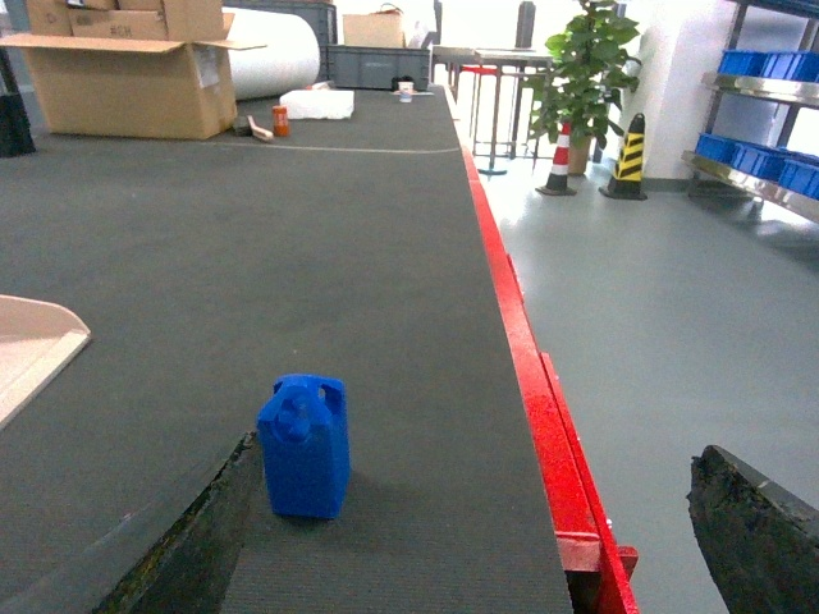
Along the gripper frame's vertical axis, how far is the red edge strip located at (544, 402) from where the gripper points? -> Down by 0.226 meters.
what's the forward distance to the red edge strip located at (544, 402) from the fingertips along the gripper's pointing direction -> Around 0.285 meters.
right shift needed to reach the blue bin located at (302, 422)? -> Nope.
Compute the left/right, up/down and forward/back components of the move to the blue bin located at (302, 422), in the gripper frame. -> Left by 0.079 meters, down by 0.134 meters and forward by 0.152 meters.
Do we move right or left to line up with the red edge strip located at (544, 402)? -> Right.
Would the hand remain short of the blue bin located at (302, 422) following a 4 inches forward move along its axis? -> Yep.
